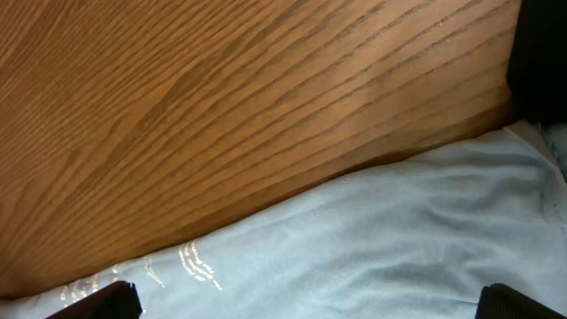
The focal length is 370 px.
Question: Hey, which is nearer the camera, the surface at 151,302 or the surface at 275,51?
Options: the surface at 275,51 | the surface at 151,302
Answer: the surface at 275,51

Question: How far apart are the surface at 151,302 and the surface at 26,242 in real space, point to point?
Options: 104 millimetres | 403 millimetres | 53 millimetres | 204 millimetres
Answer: 204 millimetres

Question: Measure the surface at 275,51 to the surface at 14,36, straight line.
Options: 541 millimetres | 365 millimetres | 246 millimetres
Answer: 246 millimetres

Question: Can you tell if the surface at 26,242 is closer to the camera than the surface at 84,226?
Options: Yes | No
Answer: No

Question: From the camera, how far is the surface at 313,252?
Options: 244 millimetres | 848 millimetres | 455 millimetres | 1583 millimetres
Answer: 244 millimetres

